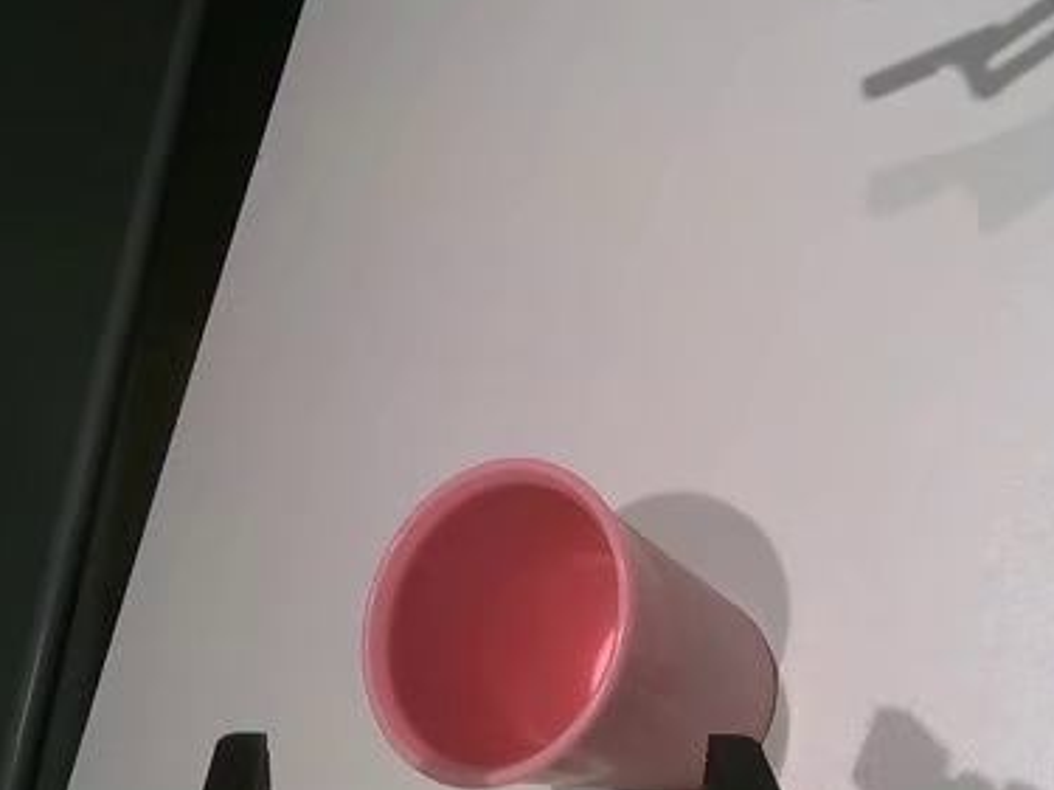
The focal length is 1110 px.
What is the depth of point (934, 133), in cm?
27.8
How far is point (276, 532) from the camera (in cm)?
40.4
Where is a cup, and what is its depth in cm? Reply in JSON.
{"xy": [541, 650], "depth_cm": 26.1}
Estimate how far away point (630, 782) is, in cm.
23.5
